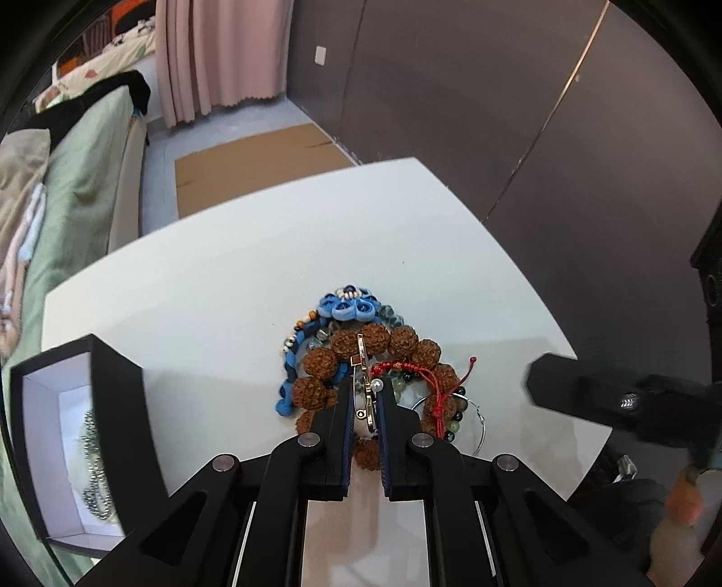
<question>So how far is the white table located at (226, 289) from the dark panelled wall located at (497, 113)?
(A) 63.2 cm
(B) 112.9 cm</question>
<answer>(A) 63.2 cm</answer>
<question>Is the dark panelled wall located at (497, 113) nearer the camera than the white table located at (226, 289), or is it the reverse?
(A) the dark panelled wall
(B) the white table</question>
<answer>(B) the white table</answer>
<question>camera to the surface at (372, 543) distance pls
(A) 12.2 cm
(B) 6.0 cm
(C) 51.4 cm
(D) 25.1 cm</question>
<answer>(A) 12.2 cm</answer>
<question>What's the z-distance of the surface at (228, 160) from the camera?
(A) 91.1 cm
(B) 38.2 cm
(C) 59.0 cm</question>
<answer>(A) 91.1 cm</answer>
